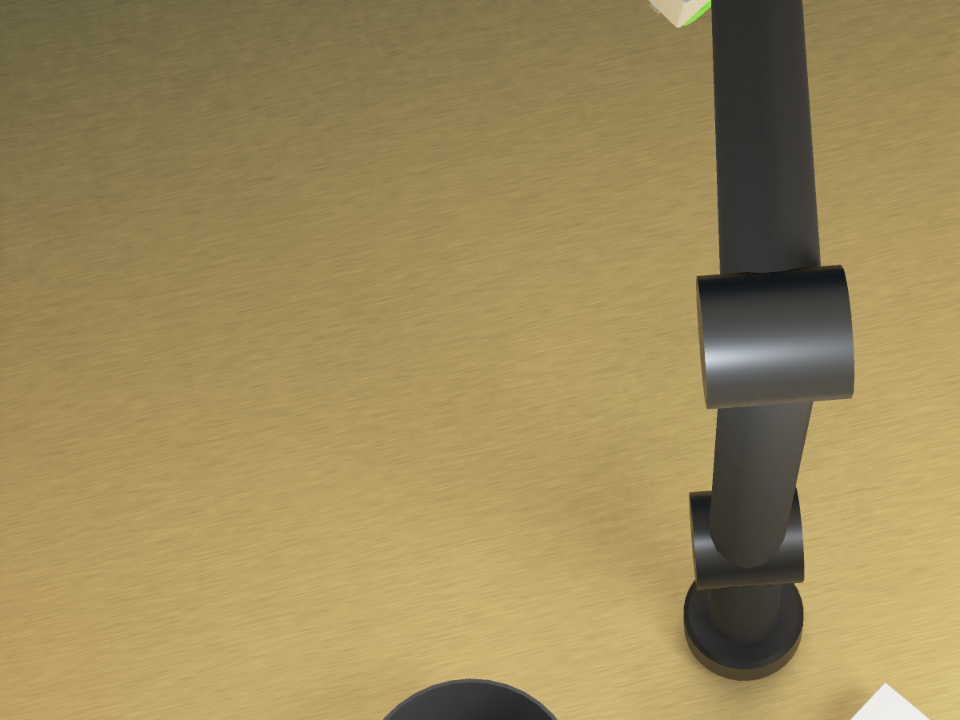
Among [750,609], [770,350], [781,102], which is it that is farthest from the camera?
[750,609]

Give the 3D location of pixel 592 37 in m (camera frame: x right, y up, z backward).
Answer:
(0.104, 0.298, -2.285)

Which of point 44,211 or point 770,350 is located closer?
point 770,350

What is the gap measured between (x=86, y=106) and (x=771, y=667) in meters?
0.833

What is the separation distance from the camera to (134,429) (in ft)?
7.017

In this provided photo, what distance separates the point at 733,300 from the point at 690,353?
2.631 feet

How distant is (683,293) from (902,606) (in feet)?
1.116

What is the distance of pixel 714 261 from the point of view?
216.7 cm

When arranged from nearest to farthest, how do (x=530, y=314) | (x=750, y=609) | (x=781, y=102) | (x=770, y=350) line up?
(x=770, y=350) < (x=781, y=102) < (x=750, y=609) < (x=530, y=314)

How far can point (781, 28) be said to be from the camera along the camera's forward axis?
1.488 m

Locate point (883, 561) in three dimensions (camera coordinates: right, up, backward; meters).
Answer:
(0.330, -0.165, -2.027)

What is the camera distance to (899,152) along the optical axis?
2202mm

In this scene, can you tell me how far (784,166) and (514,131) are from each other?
855 mm

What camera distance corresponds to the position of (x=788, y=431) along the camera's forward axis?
1.451m

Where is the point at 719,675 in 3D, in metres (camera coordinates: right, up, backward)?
(0.192, -0.253, -1.989)

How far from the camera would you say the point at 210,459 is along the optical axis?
83.45 inches

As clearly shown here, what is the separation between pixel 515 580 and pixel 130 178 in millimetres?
535

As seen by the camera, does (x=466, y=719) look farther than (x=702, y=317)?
Yes

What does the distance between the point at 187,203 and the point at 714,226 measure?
0.475 metres

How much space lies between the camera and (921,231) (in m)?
2.163

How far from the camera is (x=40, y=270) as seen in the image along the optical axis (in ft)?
7.282

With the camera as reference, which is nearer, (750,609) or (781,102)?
(781,102)

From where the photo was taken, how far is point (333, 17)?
2.319m
